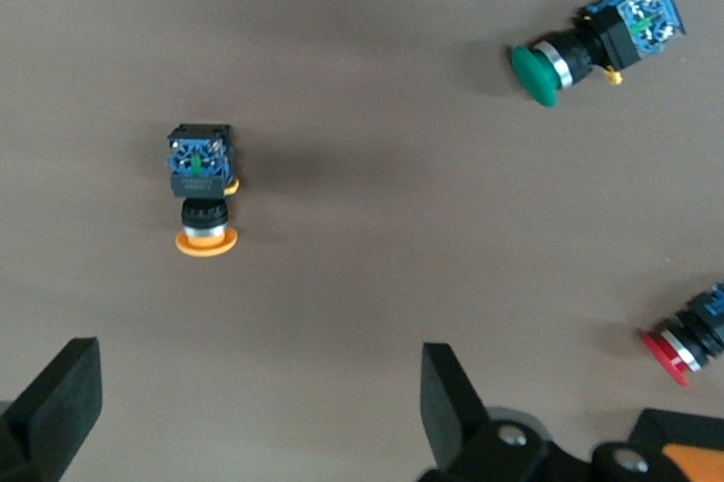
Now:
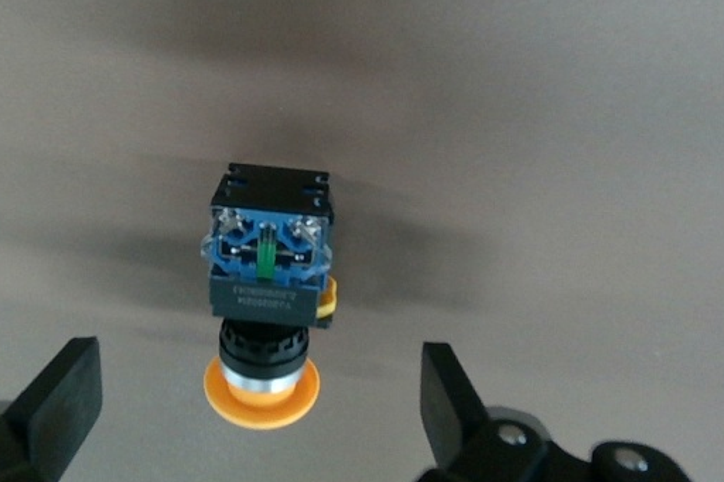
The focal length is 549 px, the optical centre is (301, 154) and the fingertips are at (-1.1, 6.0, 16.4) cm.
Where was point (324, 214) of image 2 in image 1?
[220, 139]
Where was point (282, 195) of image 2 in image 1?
[202, 133]
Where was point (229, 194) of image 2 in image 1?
[176, 134]
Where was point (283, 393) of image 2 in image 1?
[217, 238]
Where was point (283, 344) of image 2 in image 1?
[211, 210]
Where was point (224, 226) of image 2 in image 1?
[175, 149]
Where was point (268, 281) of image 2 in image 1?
[198, 175]
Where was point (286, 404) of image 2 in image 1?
[219, 244]
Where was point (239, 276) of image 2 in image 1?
[184, 174]
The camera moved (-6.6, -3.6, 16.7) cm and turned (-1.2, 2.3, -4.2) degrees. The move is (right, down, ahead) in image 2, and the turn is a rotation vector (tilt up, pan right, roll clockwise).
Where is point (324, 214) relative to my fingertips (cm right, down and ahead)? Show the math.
In image 1: (220, 139)
Lens distortion: small
With the camera's turn undone = (220, 139) rotated by (1.2, -2.3, 4.2) degrees = (199, 121)
Shift in x = 199 − 324 = -125 px
Pixels from centre = 199 − 301 = -102 px
Depth = (focal length × move right − pixels from centre × move ahead) / shift = (549 × (-6.6) − (-102) × 16.7) / (-125) = (-3623.4 − (-1703.4)) / (-125) = -1920 / (-125) = 15.4 cm
Right of the camera = (x − centre x) × depth / focal length = (324 − 301) × 15.4 / 549 = 0.6 cm
Down from the camera = (y − centre y) × depth / focal length = (214 − 154) × 15.4 / 549 = 1.7 cm
Offset = (right, down, depth) − fingertips = (0.6, 1.7, 15.4) − (-1.1, 6.0, 16.4) = (1.7, -4.3, -1.0) cm
Between the fingers? no
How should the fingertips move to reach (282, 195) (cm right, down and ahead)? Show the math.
In image 1: (202, 133)
Lens distortion: small
With the camera's turn undone = (202, 133) rotated by (1.2, -2.3, 4.2) degrees = (181, 113)
Shift in x = 181 − 282 = -101 px
Pixels from centre = 181 − 301 = -120 px
Depth = (focal length × move right − pixels from centre × move ahead) / shift = (549 × (-6.6) − (-120) × 16.7) / (-101) = (-3623.4 − (-2004)) / (-101) = -1619.4 / (-101) = 16.0 cm
Right of the camera = (x − centre x) × depth / focal length = (282 − 301) × 16.0 / 549 = -0.6 cm
Down from the camera = (y − centre y) × depth / focal length = (195 − 154) × 16.0 / 549 = 1.2 cm
Offset = (right, down, depth) − fingertips = (-0.6, 1.2, 16.0) − (-1.1, 6.0, 16.4) = (0.5, -4.8, -0.4) cm
Between the fingers? no
